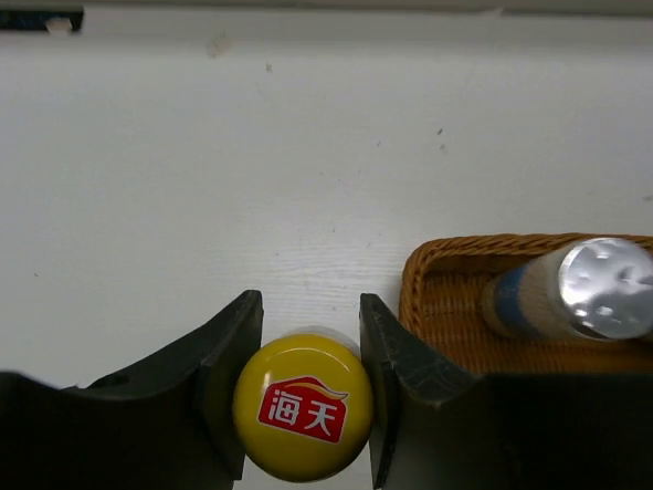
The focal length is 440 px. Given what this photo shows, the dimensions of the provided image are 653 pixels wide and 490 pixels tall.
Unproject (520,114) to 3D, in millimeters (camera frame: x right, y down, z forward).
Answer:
(202, -135, 450)

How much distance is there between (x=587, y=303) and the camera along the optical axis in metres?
0.24

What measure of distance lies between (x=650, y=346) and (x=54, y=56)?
656mm

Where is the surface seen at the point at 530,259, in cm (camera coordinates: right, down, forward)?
(17.0, 1.2, 35.8)

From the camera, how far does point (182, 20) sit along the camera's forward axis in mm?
482

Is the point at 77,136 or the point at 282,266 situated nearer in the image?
the point at 282,266

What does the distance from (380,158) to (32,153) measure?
1.152ft

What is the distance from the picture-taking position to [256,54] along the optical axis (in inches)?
18.48

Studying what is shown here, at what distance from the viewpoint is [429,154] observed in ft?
1.43

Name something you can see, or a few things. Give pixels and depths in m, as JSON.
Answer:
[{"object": "yellow cap", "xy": [303, 407], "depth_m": 0.092}]

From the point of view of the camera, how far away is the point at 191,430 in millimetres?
74

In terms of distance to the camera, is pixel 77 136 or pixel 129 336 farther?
pixel 77 136

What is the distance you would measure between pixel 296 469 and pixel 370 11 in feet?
1.66

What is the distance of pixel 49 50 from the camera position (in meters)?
0.47

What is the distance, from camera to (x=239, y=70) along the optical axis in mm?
464

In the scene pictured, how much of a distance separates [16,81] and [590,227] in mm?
607

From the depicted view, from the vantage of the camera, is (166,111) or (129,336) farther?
(166,111)

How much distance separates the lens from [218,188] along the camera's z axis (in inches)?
16.72
